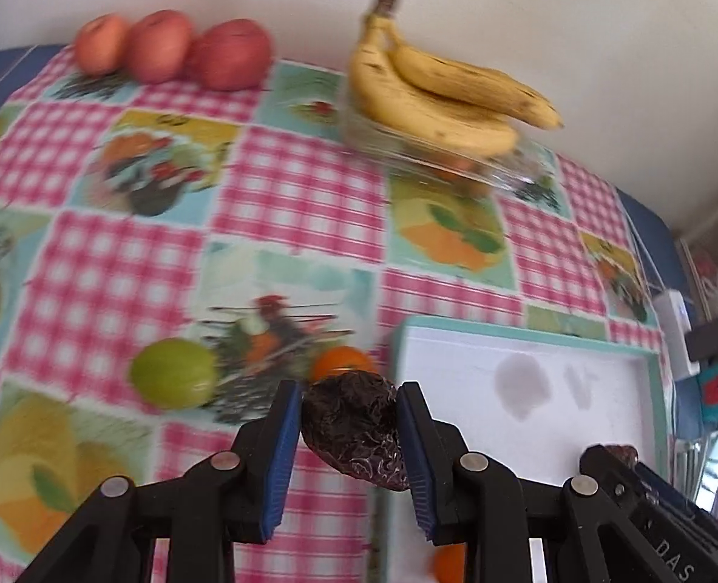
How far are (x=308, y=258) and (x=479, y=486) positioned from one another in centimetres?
19.6

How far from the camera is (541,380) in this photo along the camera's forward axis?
10.18 inches

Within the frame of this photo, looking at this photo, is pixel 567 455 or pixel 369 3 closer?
pixel 567 455

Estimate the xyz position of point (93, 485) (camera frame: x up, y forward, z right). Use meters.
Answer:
(-0.108, 0.146, -0.145)

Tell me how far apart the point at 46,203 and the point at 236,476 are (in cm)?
26.5

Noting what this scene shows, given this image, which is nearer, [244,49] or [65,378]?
[65,378]

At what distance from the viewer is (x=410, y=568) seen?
0.176 m

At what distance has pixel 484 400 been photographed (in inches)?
9.36

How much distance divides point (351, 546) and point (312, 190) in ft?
0.788

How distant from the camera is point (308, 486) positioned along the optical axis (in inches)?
7.34

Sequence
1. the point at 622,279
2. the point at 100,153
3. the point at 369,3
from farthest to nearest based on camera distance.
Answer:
the point at 622,279 → the point at 369,3 → the point at 100,153

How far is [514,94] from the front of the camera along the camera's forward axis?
27.1cm

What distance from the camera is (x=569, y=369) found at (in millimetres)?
272

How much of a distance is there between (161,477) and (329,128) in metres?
0.303

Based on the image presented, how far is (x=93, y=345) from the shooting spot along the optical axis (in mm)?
179

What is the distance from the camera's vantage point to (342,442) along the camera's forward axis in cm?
10.5

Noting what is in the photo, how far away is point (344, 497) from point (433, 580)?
0.083 meters

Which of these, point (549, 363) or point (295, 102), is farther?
point (295, 102)

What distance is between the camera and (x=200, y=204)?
23.7 centimetres

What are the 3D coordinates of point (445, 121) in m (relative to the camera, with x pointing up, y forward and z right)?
(0.130, 0.260, 0.067)

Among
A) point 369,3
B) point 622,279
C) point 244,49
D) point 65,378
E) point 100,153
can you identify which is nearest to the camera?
point 65,378

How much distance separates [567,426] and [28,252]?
0.423m

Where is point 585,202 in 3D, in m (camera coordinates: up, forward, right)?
(0.112, 0.401, 0.288)
